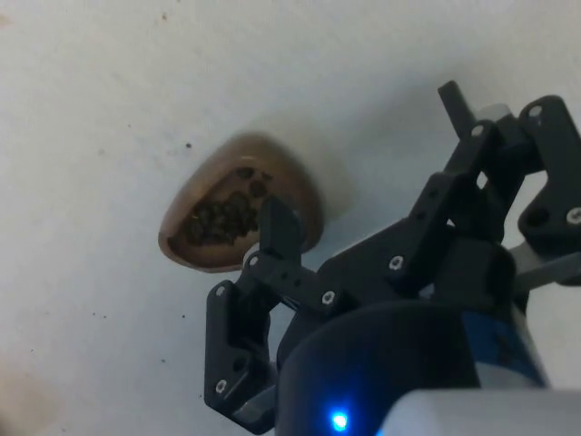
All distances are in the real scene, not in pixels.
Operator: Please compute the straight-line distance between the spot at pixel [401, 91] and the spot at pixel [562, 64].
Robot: 7.7 cm
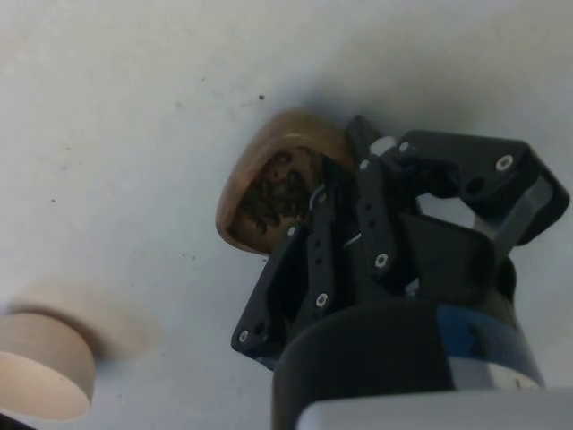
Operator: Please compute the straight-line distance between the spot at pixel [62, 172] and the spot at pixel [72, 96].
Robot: 6.2 cm
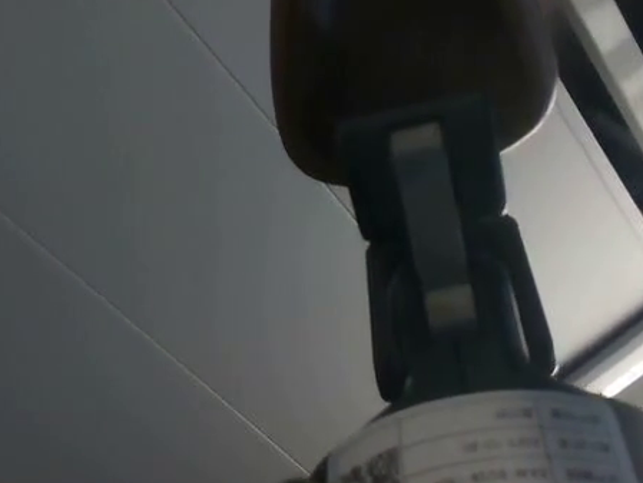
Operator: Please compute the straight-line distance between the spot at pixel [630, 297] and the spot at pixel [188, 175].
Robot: 85.1 cm
